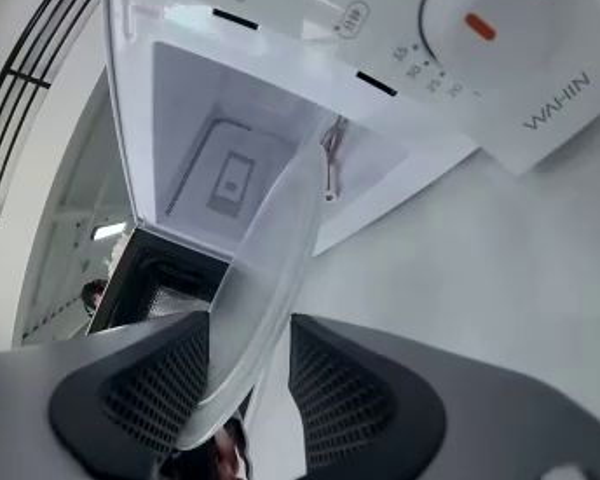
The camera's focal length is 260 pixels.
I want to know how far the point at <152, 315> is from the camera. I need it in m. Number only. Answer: 0.322
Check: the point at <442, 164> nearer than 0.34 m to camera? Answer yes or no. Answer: yes
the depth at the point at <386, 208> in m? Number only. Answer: 0.217
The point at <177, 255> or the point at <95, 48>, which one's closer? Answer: point at <177, 255>
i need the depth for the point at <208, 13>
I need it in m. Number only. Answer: 0.089
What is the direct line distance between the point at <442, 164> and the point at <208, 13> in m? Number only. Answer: 0.163
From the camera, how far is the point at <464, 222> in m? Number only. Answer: 0.173
